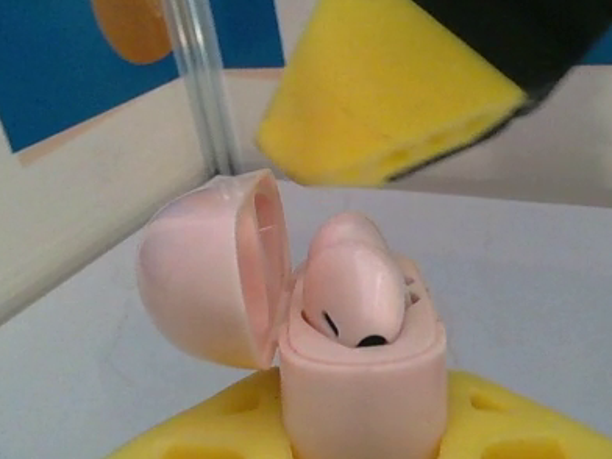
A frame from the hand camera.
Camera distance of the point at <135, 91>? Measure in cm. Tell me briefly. Around 73.3 centimeters.
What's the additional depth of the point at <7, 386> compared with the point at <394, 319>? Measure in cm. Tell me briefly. Looks like 43.6 centimeters.
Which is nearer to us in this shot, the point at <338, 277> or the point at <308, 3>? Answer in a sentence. That would be the point at <338, 277>.
